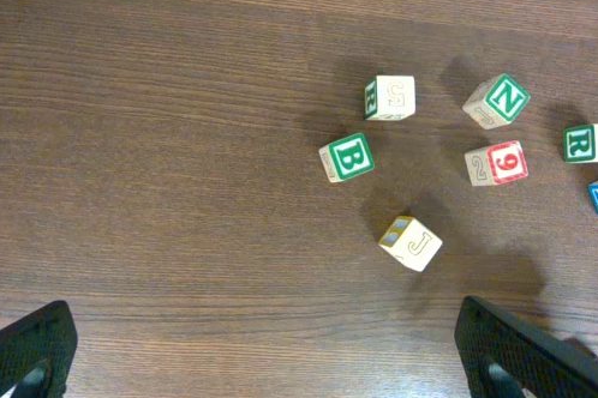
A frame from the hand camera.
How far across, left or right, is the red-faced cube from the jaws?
Right 181 mm.
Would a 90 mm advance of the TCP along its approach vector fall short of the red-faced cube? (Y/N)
Y.
